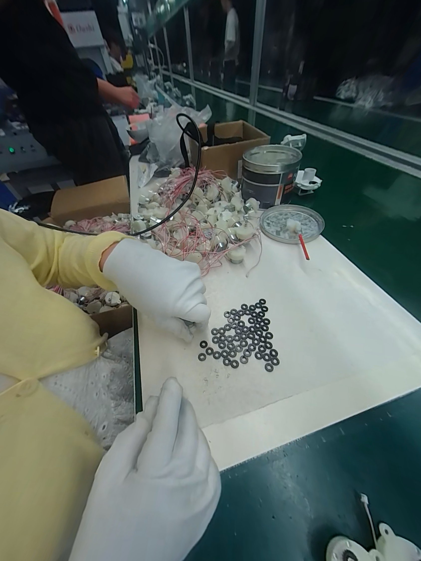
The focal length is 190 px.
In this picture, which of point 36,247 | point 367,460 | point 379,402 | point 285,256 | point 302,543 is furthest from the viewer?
point 285,256

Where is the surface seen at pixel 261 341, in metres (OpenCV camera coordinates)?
(0.069, 0.084, 0.264)

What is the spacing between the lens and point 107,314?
0.409 m

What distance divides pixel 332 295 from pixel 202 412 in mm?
254

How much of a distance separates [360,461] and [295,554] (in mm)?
94

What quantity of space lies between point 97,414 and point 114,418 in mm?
27

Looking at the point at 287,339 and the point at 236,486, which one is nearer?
the point at 236,486

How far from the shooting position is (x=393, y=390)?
218mm

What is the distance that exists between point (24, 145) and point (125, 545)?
1.787 meters

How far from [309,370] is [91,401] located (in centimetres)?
25.3

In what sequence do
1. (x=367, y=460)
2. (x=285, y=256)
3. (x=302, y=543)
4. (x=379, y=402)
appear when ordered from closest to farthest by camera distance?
(x=302, y=543) < (x=367, y=460) < (x=379, y=402) < (x=285, y=256)

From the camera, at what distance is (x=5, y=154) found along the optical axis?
1.187 m

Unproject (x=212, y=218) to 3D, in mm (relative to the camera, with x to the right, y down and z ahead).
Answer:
(5, -137, 426)

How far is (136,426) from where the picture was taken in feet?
0.568

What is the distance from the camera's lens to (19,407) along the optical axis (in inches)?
5.77

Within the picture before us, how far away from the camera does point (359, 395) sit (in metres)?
0.216

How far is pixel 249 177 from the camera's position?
436 mm

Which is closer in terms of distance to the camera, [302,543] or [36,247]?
[302,543]

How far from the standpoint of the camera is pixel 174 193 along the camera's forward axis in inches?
17.29

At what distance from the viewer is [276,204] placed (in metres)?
0.460

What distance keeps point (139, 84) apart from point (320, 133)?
4.582ft

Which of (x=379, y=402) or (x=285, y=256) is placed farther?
(x=285, y=256)

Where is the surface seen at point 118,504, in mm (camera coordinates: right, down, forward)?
(-64, 157, 135)
